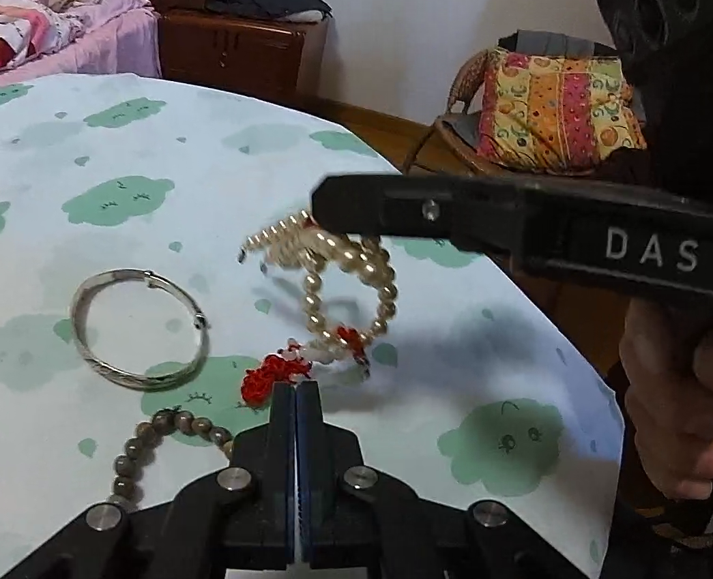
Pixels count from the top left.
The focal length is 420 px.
Question: What's the depth to the surface at column 258, row 219 in inches? Just the number.
Answer: 9.3

Question: Estimate the distance between the camera and the surface at column 175, row 145. I need it in inches. Just the number.
Answer: 10.6

Question: distance from camera to the surface at column 110, row 333 in inches? Just the number.
Answer: 6.5

Question: How far back from the lens is the surface at column 16, row 422 in inches? Just the number.
Answer: 4.8

